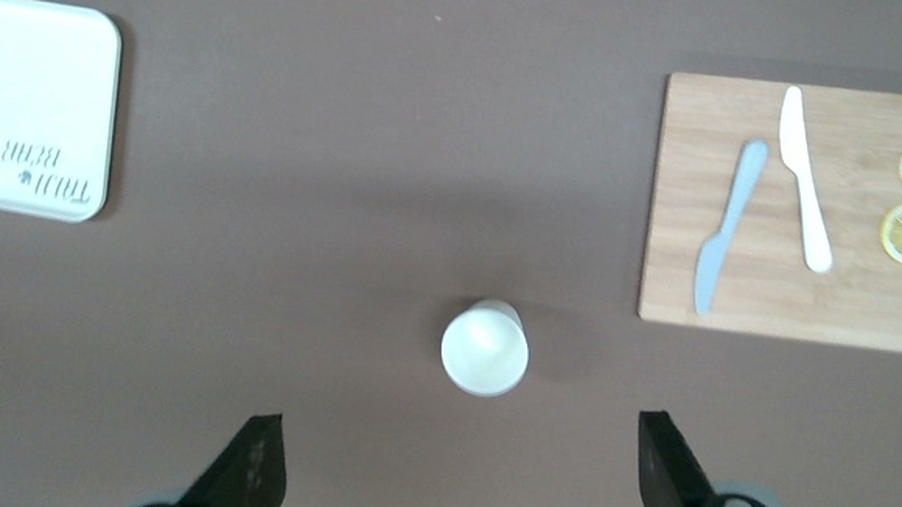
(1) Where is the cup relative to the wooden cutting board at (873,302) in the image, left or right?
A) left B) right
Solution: A) left
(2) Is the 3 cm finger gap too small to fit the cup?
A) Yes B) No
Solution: A) Yes
